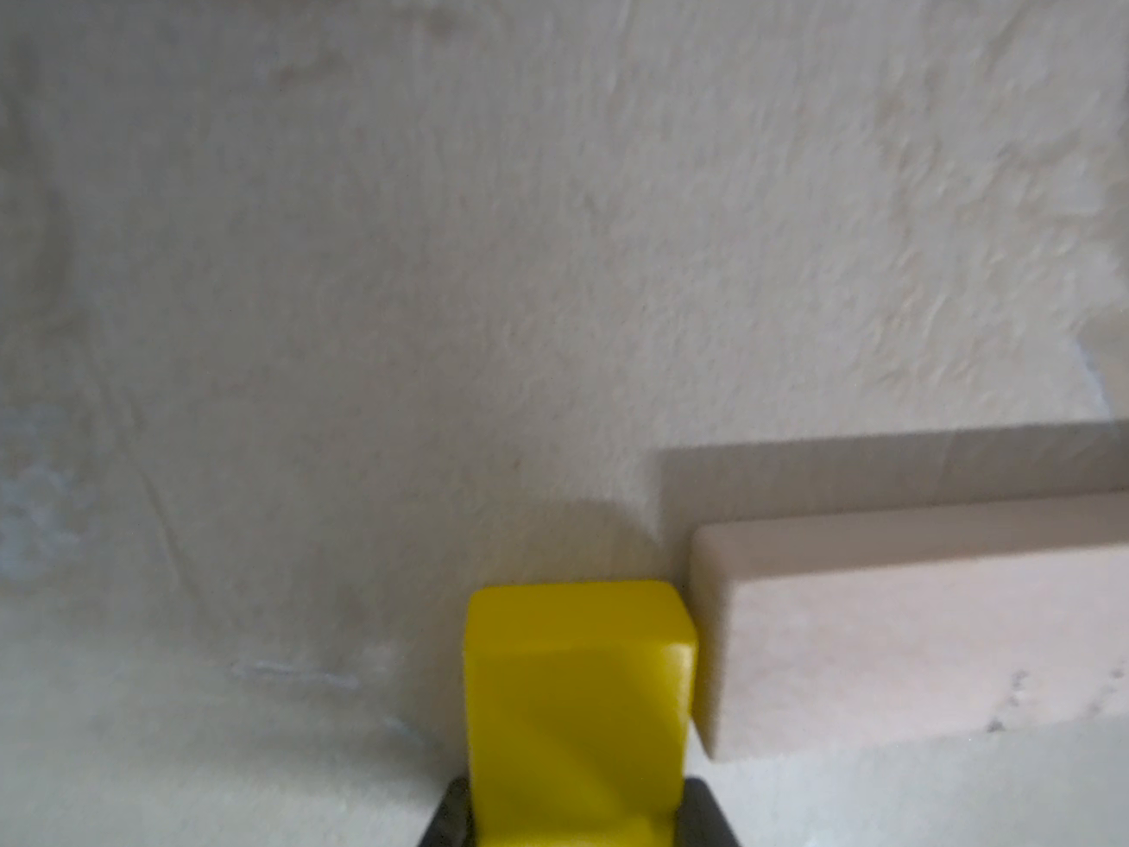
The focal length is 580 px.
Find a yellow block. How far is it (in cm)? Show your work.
Location: (579, 654)
Endpoints: (472, 796), (679, 796)
Size in the image = 679 − 472 = 207 px
Real size ≈ 2.8 cm
Depth = focal length × real size ÷ size in the image = 580 × 2.8 ÷ 207 = 7.8 cm
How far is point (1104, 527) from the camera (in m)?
0.082
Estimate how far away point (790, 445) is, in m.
0.082
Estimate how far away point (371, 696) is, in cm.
8.8
